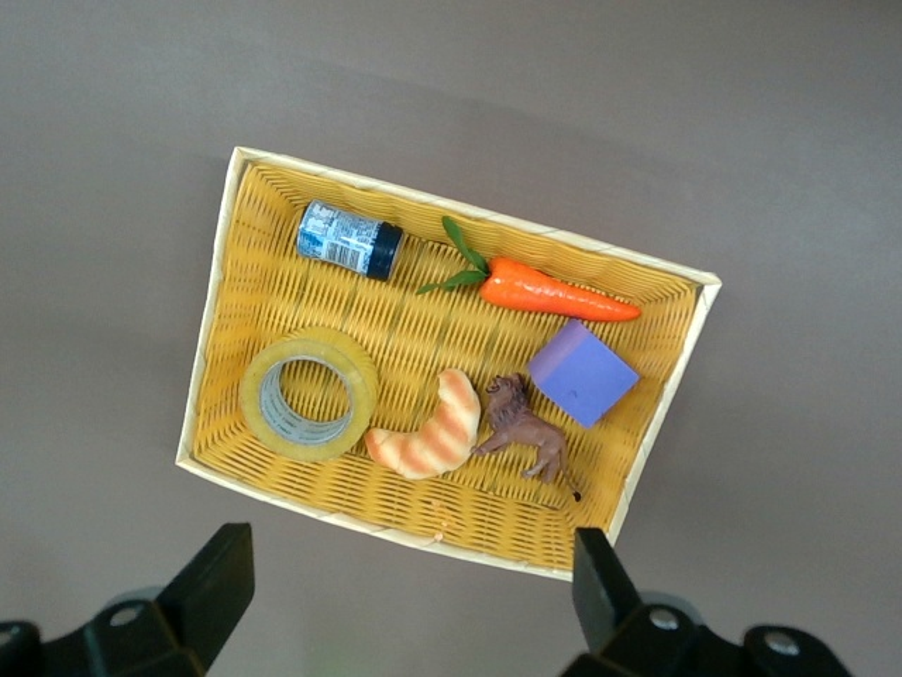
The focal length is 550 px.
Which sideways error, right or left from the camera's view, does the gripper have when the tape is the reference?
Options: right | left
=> right
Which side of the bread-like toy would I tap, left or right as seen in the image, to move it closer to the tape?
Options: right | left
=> right
